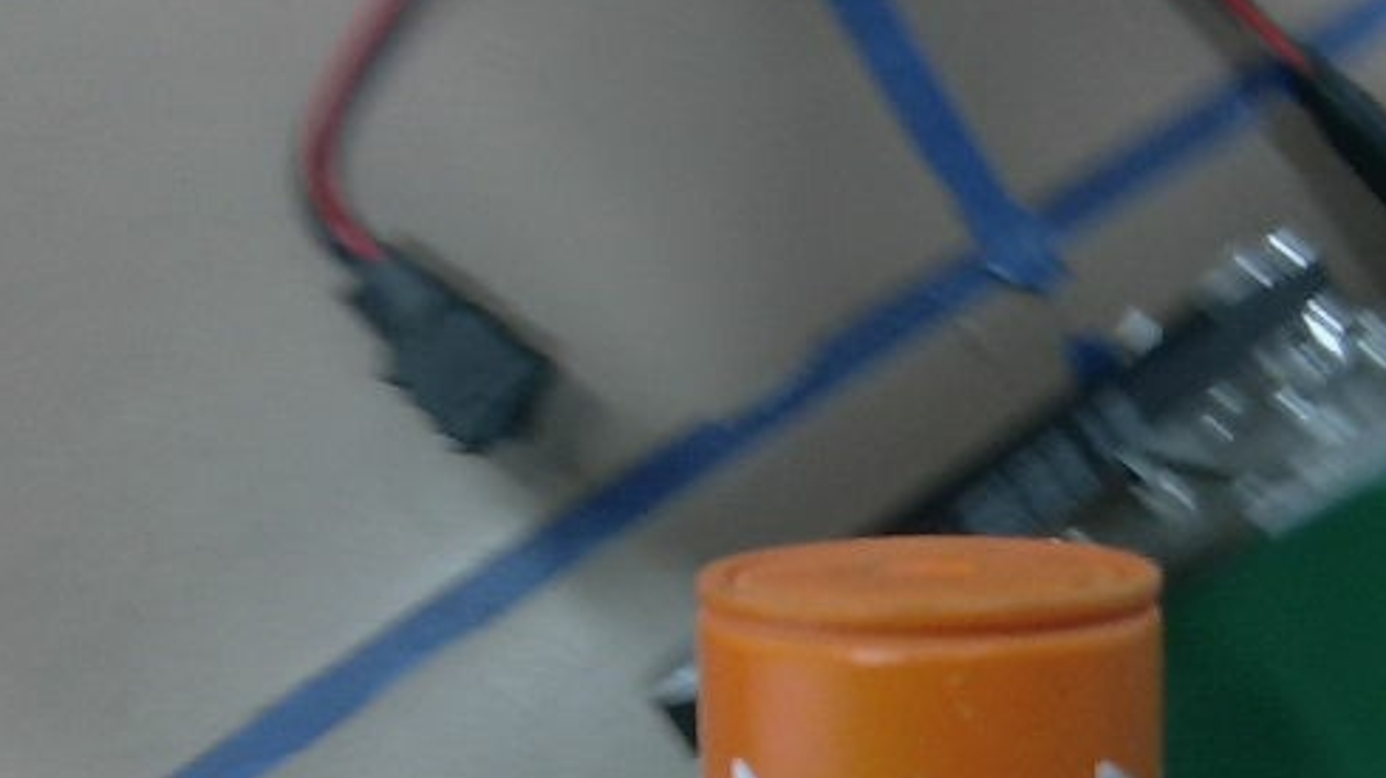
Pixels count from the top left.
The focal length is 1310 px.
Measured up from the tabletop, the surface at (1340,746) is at 69 millimeters.
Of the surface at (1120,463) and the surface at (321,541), the surface at (1120,463) is higher.
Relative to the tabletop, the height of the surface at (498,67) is 0 millimeters.
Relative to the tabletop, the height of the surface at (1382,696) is 70 millimeters.
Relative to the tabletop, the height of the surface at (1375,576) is 70 millimeters.
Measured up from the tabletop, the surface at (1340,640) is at 70 millimeters.
